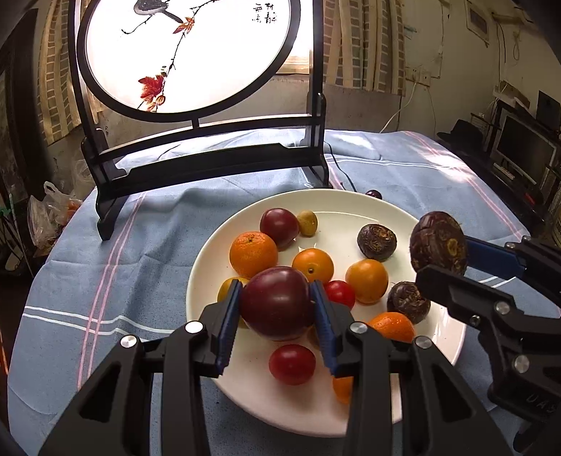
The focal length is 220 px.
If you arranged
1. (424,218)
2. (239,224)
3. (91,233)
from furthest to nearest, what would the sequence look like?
1. (91,233)
2. (239,224)
3. (424,218)

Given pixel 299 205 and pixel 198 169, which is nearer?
pixel 299 205

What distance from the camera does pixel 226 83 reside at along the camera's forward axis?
0.239 metres

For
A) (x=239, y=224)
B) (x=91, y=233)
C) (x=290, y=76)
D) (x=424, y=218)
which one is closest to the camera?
(x=424, y=218)

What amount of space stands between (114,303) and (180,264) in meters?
0.091

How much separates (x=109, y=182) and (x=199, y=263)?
243mm

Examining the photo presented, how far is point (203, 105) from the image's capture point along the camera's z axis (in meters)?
0.249

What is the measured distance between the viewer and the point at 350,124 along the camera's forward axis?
964 millimetres

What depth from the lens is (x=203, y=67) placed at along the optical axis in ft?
0.702

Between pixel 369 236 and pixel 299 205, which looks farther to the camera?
pixel 299 205

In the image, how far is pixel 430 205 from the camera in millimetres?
305

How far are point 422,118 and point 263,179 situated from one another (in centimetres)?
110.5

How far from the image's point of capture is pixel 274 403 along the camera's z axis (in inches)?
4.50

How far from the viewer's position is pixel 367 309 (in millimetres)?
179

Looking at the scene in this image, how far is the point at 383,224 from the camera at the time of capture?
245 millimetres

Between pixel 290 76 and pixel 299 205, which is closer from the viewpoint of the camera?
pixel 299 205

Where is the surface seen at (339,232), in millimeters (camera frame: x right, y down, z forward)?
(68, 5, 252)

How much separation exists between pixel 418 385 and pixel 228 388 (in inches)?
4.44

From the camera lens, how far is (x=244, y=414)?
118 millimetres

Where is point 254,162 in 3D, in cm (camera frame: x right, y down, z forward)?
(-3.8, -9.7, 31.6)

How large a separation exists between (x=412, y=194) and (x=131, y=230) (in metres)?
0.441

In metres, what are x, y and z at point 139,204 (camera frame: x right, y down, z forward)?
(-0.226, -0.039, 0.303)

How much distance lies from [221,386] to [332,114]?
1.077 m
